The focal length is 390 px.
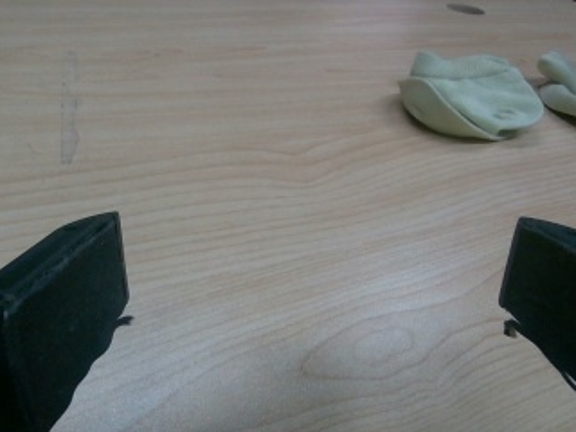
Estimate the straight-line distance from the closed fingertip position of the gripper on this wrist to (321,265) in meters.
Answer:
0.055

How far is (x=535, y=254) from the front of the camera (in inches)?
3.20

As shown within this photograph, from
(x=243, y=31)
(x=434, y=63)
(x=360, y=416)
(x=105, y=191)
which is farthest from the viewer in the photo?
(x=243, y=31)

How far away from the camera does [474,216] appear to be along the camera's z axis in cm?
20.1

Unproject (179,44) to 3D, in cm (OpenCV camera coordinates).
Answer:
(-9.5, -15.0, 33.7)

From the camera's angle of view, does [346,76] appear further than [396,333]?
Yes

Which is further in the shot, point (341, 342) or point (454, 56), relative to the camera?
point (454, 56)

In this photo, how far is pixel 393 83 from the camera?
0.317 metres

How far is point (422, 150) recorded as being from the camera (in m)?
0.244

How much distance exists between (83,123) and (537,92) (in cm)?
35.2

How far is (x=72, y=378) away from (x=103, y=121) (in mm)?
200

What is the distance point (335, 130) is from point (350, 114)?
0.027 meters

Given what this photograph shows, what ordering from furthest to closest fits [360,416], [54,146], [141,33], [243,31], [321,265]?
[243,31] → [141,33] → [54,146] → [321,265] → [360,416]

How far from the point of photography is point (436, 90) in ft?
0.795

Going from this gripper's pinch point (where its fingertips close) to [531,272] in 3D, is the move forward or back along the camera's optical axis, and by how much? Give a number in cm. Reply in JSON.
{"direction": "back", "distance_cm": 3.1}

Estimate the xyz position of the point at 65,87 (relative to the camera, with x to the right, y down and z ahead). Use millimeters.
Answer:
(-151, -88, 260)

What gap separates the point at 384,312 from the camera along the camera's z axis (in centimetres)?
15.2

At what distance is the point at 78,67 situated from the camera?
28.4 cm

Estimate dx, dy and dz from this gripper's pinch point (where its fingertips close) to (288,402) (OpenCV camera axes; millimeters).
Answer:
(-6, 51, 9)

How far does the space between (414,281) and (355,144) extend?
105 millimetres

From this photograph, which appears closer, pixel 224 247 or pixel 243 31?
pixel 224 247

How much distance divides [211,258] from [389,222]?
8.7 centimetres

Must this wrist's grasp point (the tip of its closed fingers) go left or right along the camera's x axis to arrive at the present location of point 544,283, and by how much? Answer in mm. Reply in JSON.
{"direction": "right", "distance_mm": 45}

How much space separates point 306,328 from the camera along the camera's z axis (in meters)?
0.143

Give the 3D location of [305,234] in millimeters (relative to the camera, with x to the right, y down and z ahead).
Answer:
(8, 9, 179)

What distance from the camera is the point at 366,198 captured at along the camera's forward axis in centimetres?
20.2

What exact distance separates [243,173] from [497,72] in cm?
20.4
